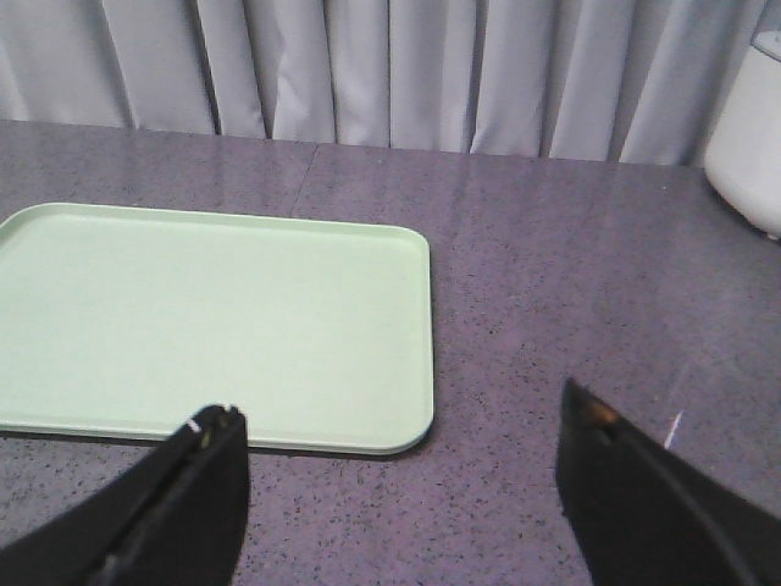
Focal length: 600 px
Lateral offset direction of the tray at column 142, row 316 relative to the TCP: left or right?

Left

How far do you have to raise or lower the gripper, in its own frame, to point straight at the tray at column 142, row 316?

Down: 113 millimeters

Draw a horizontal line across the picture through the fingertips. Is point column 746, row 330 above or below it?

Above

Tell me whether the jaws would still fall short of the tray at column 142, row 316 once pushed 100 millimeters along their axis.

Yes

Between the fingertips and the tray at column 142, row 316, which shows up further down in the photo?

The fingertips

